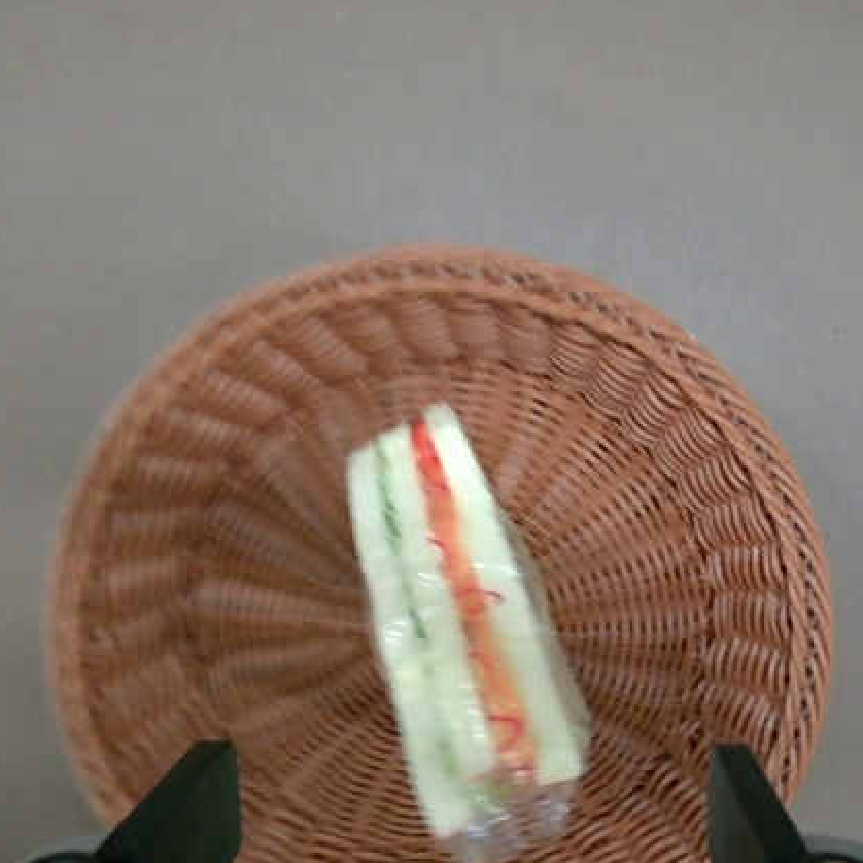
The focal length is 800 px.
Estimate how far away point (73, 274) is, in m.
0.329
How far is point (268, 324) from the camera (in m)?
0.279
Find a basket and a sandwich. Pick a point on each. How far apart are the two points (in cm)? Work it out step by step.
Basket: at (145, 452), depth ~ 29.2 cm
Sandwich: at (462, 616), depth ~ 25.5 cm
Gap across the image ~ 13.2 cm
Depth gap = 29.2 - 25.5 = 3.7 cm
Total distance = sqrt(gap across the image**2 + depth gap**2) = sqrt(13.2**2 + 3.7**2) = 13.7 cm
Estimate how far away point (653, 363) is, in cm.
28.5
